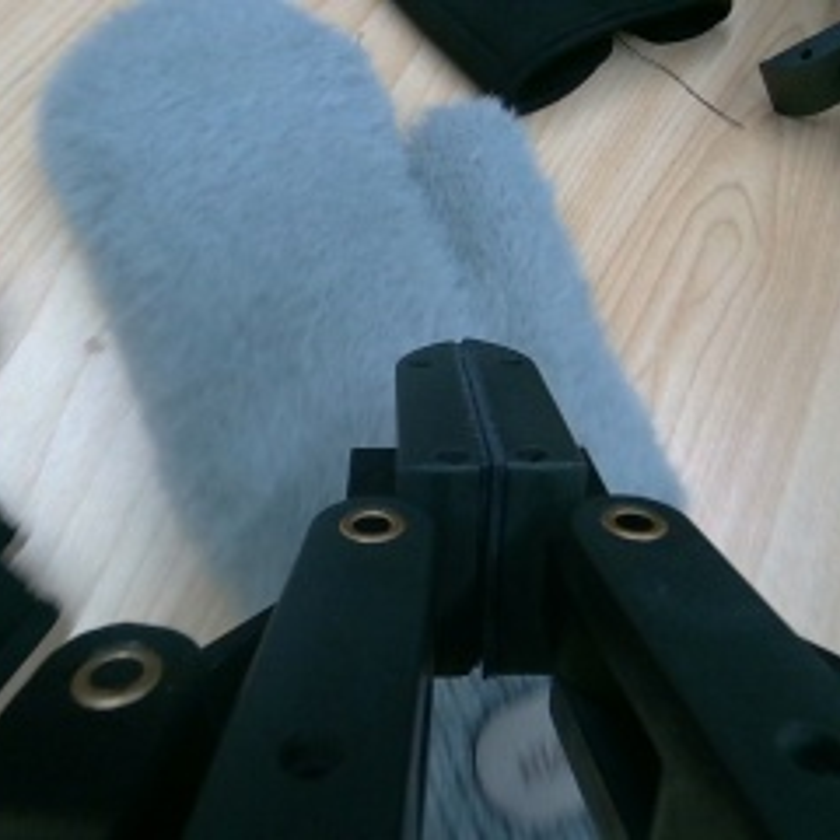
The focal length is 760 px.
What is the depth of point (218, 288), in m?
0.169
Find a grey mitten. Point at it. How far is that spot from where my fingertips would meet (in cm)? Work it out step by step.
Where the fingertips would meet: at (477, 433), depth ≈ 11.2 cm
Grey mitten: at (302, 250), depth ≈ 17.3 cm
Forward = object depth - fingertip depth = 17.3 - 11.2 = 6.1 cm
Right of the fingertips ≈ -3.4 cm
Down from the fingertips ≈ -4.1 cm
Total distance = √(forward² + right² + down²) = √(6.1² + (-3.4)² + (-4.1)²) = 8.1 cm
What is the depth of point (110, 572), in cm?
15.0
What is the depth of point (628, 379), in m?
0.177
